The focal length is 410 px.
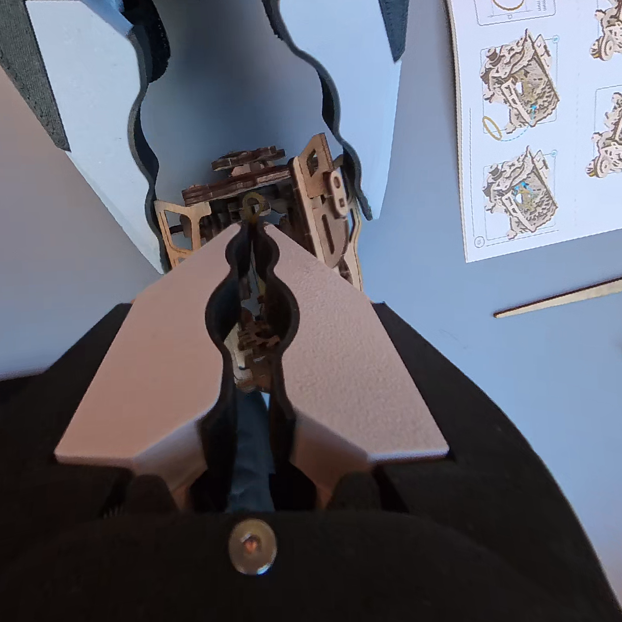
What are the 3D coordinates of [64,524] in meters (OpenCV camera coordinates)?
(-0.034, 0.029, 0.056)

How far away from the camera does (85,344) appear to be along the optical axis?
8.1 cm

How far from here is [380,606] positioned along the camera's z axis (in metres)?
0.051

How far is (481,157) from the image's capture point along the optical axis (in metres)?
0.226

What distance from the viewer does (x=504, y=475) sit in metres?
0.070

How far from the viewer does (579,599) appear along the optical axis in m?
0.059

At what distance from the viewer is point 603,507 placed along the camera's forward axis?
1.048 ft

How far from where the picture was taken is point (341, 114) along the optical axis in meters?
0.122

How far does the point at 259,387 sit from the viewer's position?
0.152 metres

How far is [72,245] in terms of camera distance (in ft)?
0.586

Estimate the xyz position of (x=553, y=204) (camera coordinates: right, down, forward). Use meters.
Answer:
(0.136, -0.064, 0.249)

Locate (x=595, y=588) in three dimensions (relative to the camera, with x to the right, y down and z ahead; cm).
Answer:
(3.4, 3.3, 6.0)
